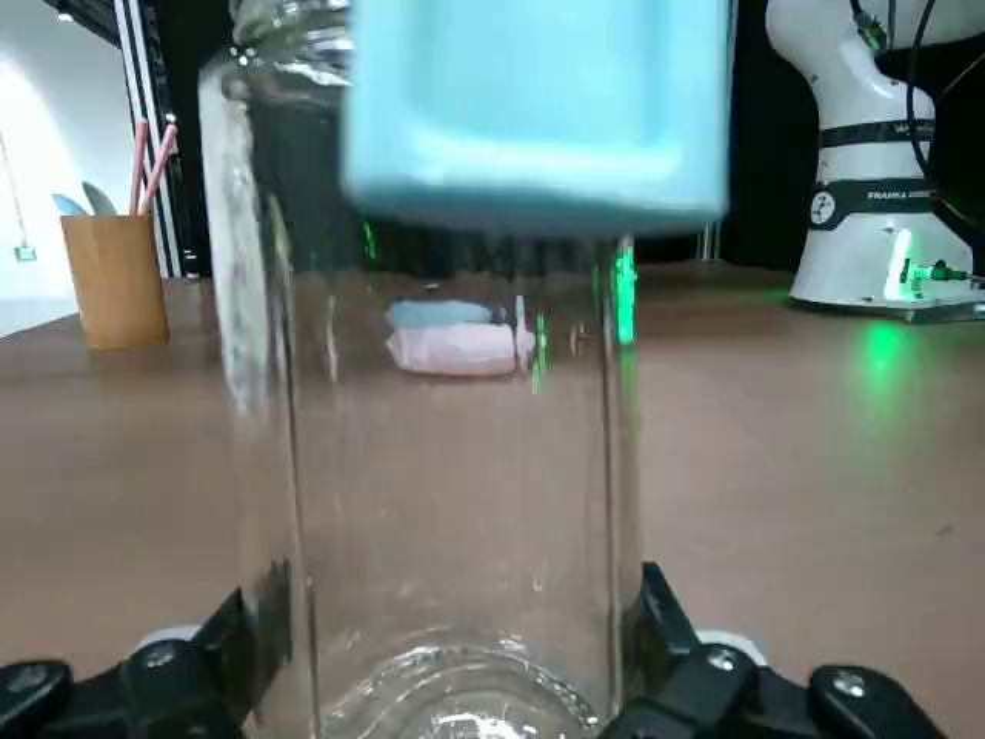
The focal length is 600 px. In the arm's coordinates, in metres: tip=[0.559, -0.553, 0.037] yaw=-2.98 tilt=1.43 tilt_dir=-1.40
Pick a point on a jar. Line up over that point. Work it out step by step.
Jar: pixel (445, 462)
Going straight down, the gripper lands at: (471, 694)
Offset right in the image ~ 0.000 m
Offset up in the image ~ -0.020 m (measured in the arm's xy plane; from this camera angle, the point appears above the landing spot)
Image right, in the arm's axes = (cos(yaw), sin(yaw)) = (cos(-2.98), sin(-2.98)) = (-0.987, -0.161)
Image up, in the arm's axes = (-sin(yaw), cos(yaw)) = (0.161, -0.987)
Move = offset right * image right + offset up * image up = 0.000 * (-0.987, -0.161) + (-0.020) * (0.161, -0.987) = (-0.003, 0.020) m
Goal = tip + move = (0.559, -0.553) + (-0.003, 0.020) = (0.556, -0.533) m
Length of the move = sqrt((-0.003)**2 + 0.020**2) = 0.02022 m
Lined up before the move (within 0.02 m)? 0.02022 >= 0.02, so no
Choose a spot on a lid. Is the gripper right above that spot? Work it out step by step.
Lid: pixel (539, 108)
Going straight down, the gripper lands at: (471, 694)
Offset right in the image ~ 0.019 m
Offset up in the image ~ -0.047 m (measured in the arm's xy plane; from this camera angle, the point appears above the landing spot)
Image right, in the arm's axes = (cos(yaw), sin(yaw)) = (cos(-2.98), sin(-2.98)) = (-0.987, -0.161)
Image up, in the arm's axes = (-sin(yaw), cos(yaw)) = (0.161, -0.987)
Move = offset right * image right + offset up * image up = 0.019 * (-0.987, -0.161) + (-0.047) * (0.161, -0.987) = (-0.026, 0.043) m
Goal = tip + move = (0.559, -0.553) + (-0.026, 0.043) = (0.533, -0.510) m
Length of the move = sqrt((-0.026)**2 + 0.043**2) = 0.050 m
Lined up (within 0.02 m)? 0.050 >= 0.02, so no
